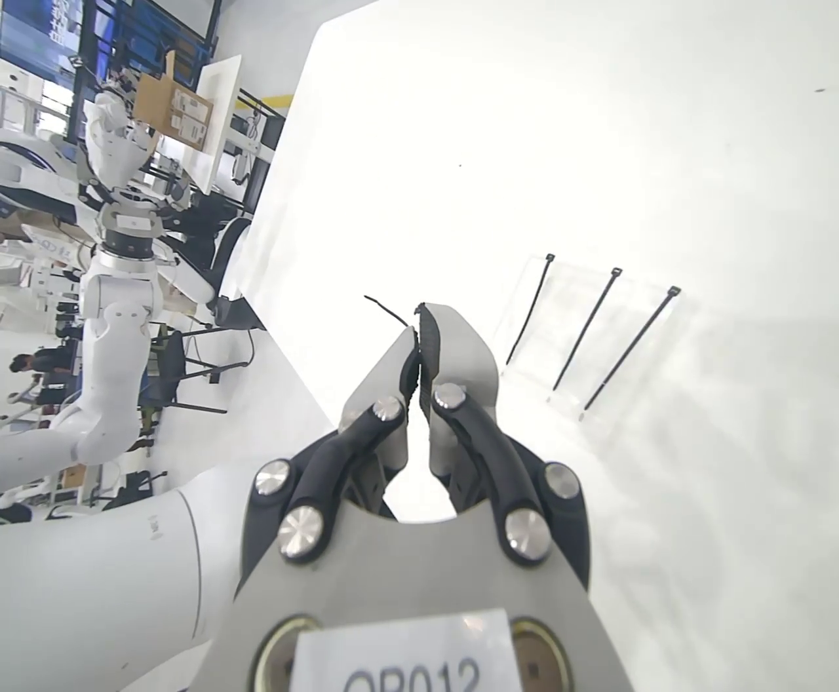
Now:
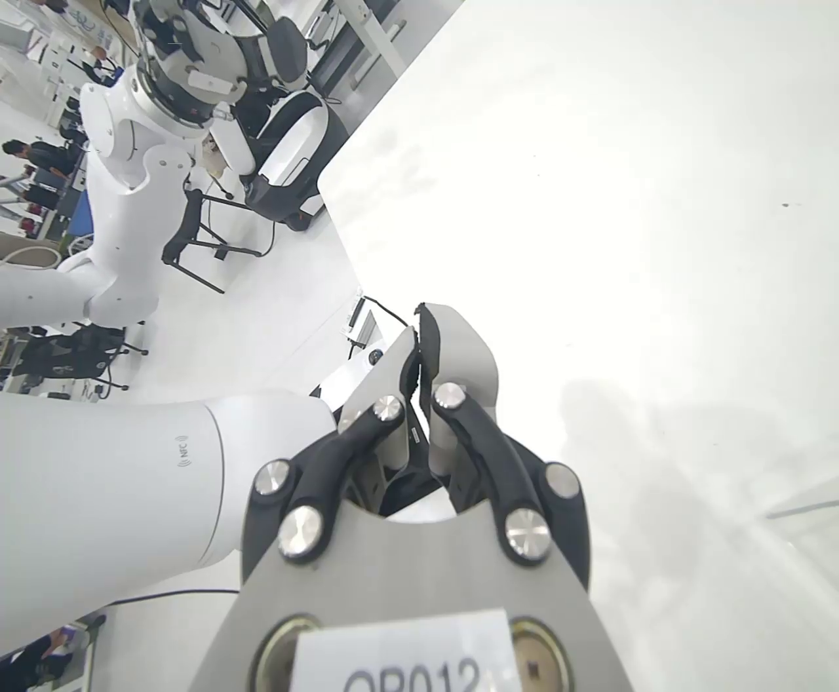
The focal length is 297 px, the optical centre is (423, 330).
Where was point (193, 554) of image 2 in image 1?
[187, 619]
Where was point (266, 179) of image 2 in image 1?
[226, 298]
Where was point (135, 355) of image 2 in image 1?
hidden
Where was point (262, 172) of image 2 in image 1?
[221, 293]
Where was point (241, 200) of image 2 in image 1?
[215, 324]
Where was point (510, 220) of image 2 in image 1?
[342, 247]
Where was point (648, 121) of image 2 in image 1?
[389, 149]
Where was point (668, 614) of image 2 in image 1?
hidden
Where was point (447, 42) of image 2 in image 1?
[282, 150]
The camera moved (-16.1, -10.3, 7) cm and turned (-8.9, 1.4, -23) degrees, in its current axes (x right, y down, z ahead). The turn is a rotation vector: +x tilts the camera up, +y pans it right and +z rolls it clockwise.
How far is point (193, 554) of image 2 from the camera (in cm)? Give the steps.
Same point in image 1: (187, 619)
Lens distortion: too large to triangulate
Estimated depth ≈ 34.8 cm
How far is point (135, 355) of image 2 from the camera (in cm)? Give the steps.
Same point in image 1: hidden, so can't triangulate
Estimated depth ≈ 327.6 cm
